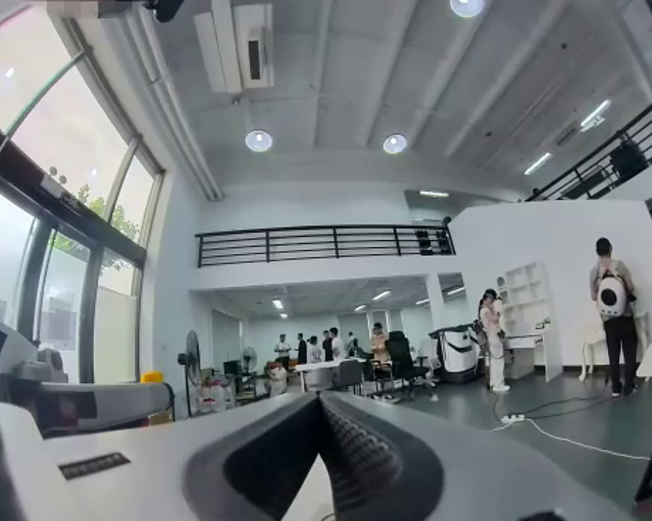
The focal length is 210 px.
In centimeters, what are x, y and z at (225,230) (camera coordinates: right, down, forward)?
(-221.0, -68.9, 447.5)

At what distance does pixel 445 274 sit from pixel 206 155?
6496 mm

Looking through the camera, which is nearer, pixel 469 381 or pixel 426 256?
pixel 469 381

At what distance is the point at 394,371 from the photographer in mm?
3141

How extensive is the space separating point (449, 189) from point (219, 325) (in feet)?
24.082

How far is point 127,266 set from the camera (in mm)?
2554

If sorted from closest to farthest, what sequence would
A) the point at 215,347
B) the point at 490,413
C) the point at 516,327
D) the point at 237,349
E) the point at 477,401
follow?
the point at 490,413 → the point at 477,401 → the point at 516,327 → the point at 215,347 → the point at 237,349

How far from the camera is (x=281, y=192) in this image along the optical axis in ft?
16.426

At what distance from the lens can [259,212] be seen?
4745mm

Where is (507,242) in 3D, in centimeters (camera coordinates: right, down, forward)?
(330.2, -42.0, 324.1)

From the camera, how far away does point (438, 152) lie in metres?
5.567

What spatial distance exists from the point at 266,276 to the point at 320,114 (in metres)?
3.844

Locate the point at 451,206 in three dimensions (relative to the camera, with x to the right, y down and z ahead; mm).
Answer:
(4406, -1993, 6970)

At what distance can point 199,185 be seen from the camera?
14.072 feet

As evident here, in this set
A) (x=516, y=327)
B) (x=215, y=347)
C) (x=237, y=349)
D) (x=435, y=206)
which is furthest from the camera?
(x=435, y=206)

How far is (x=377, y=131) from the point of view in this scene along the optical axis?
5084 millimetres

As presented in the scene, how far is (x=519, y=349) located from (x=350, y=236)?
3933 mm

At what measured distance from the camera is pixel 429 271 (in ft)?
14.923

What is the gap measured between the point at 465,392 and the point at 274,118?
252.25 inches

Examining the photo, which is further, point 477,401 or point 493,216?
point 493,216

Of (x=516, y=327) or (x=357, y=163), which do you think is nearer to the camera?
(x=516, y=327)

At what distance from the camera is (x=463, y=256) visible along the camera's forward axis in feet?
14.449

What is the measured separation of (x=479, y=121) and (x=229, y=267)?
685.2 cm
